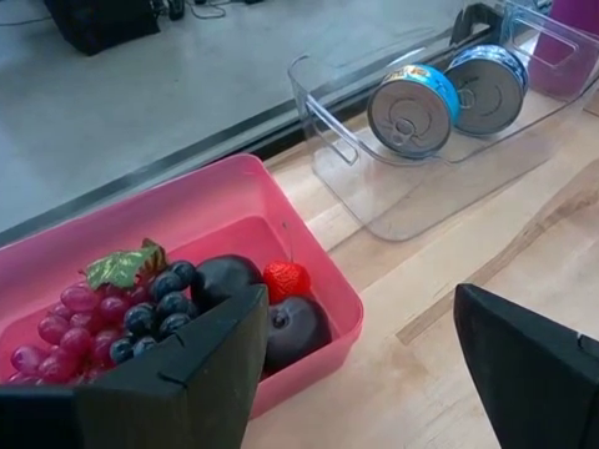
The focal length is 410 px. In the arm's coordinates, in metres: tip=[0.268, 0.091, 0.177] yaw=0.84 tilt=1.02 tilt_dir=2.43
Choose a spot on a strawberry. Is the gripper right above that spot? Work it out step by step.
Strawberry: pixel (286, 276)
Where the gripper would land: (353, 444)
Offset right in the image ~ -0.045 m
Offset up in the image ~ 0.102 m
Image right, in the arm's axes = (cos(yaw), sin(yaw)) = (cos(0.84), sin(0.84)) = (0.667, 0.745)
Image up, in the arm's axes = (-sin(yaw), cos(yaw)) = (-0.745, 0.667)
Move = offset right * image right + offset up * image up = -0.045 * (0.667, 0.745) + 0.102 * (-0.745, 0.667) = (-0.106, 0.035) m
New position = tip + move = (0.268, 0.091) + (-0.106, 0.035) = (0.162, 0.126) m
Length of the move = sqrt((-0.106)**2 + 0.035**2) = 0.112 m
Lined up (within 0.02 m)? 0.112 >= 0.02, so no
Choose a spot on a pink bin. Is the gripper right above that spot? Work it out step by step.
Pink bin: pixel (216, 212)
Where the gripper would land: (353, 444)
Offset right in the image ~ -0.117 m
Offset up in the image ~ 0.188 m
Image right, in the arm's axes = (cos(yaw), sin(yaw)) = (cos(0.84), sin(0.84)) = (0.667, 0.745)
Image up, in the arm's axes = (-sin(yaw), cos(yaw)) = (-0.745, 0.667)
Move = offset right * image right + offset up * image up = -0.117 * (0.667, 0.745) + 0.188 * (-0.745, 0.667) = (-0.218, 0.038) m
New position = tip + move = (0.268, 0.091) + (-0.218, 0.038) = (0.050, 0.129) m
Length of the move = sqrt((-0.218)**2 + 0.038**2) = 0.221 m
Lined up (within 0.02 m)? 0.221 >= 0.02, so no
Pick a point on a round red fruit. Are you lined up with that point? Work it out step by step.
Round red fruit: pixel (53, 326)
Where the gripper would land: (353, 444)
Offset right in the image ~ -0.195 m
Offset up in the image ~ 0.060 m
Image right, in the arm's axes = (cos(yaw), sin(yaw)) = (cos(0.84), sin(0.84)) = (0.667, 0.745)
Image up, in the arm's axes = (-sin(yaw), cos(yaw)) = (-0.745, 0.667)
Move = offset right * image right + offset up * image up = -0.195 * (0.667, 0.745) + 0.060 * (-0.745, 0.667) = (-0.175, -0.105) m
New position = tip + move = (0.268, 0.091) + (-0.175, -0.105) = (0.093, -0.014) m
Length of the move = sqrt((-0.175)**2 + (-0.105)**2) = 0.204 m
Lined up (within 0.02 m)? 0.204 >= 0.02, so no
